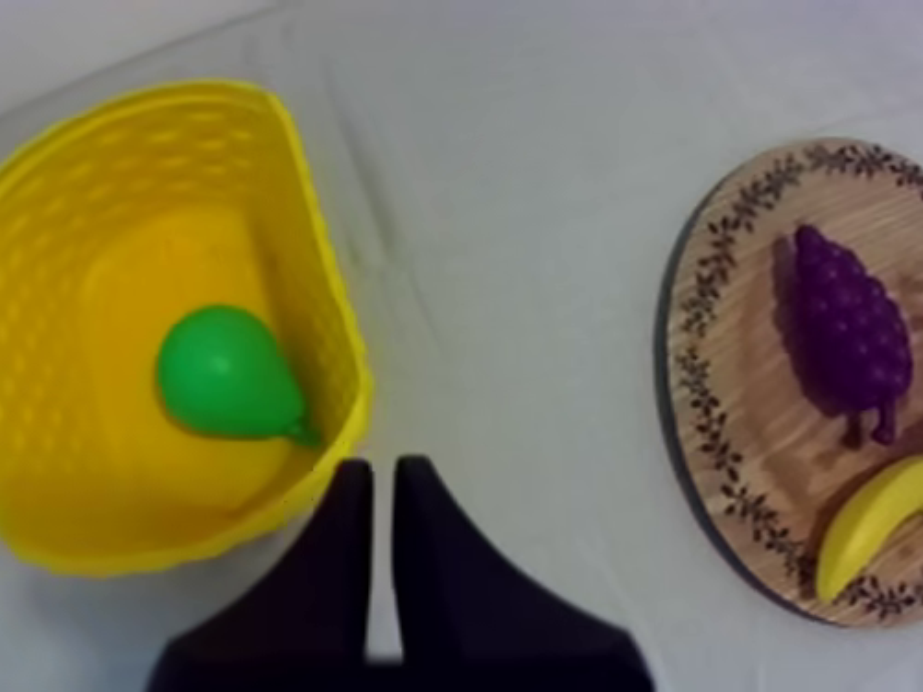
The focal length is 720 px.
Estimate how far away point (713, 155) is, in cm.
42.7
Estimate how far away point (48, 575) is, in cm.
39.5
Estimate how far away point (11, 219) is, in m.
0.34
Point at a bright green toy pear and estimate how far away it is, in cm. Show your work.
Position in the image: (233, 394)
Edge pixels: (157, 363), (294, 377)
Size in pixels = √((294 − 157)² + (377 − 363)²) = 138 px
Actual size ≈ 7.4 cm
Depth = focal length × actual size / size in pixels = 720 × 7.4 / 138 = 38.6 cm
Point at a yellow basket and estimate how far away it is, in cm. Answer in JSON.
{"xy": [142, 219], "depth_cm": 42.1}
